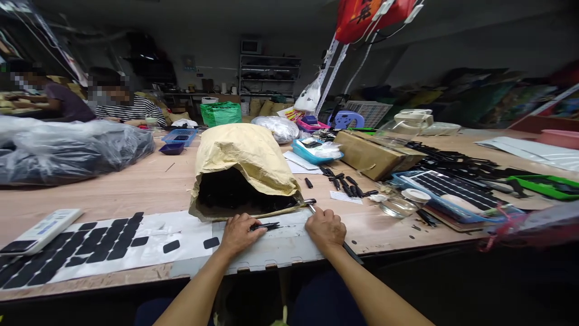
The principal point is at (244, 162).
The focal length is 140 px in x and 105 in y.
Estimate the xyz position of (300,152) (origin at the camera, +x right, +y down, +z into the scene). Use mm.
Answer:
(331, -77, 829)

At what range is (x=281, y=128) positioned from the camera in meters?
0.94

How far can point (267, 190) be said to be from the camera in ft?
1.46

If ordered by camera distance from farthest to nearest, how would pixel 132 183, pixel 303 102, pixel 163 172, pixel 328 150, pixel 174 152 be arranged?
1. pixel 303 102
2. pixel 174 152
3. pixel 328 150
4. pixel 163 172
5. pixel 132 183

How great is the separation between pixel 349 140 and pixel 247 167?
692 millimetres

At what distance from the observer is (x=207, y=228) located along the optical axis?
0.42m

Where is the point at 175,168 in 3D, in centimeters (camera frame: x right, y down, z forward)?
(-35.3, 4.0, 72.6)

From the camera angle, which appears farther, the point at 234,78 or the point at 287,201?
the point at 234,78

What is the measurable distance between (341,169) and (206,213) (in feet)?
2.33

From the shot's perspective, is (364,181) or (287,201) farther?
(364,181)

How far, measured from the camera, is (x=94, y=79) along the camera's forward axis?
0.92m

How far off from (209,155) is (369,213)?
605 millimetres

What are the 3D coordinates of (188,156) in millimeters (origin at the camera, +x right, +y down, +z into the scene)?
(-332, -46, 849)

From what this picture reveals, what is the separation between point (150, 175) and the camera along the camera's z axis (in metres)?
0.66

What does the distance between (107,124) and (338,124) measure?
209.8 cm

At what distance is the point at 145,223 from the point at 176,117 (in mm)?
3017

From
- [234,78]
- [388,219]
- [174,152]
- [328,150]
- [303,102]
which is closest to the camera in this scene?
[388,219]

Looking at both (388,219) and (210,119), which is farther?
(210,119)

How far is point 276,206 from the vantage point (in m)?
0.48

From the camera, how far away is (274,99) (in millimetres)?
3751

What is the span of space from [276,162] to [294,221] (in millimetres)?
256

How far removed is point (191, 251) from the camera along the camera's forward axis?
0.36 metres

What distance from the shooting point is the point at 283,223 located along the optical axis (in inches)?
17.22
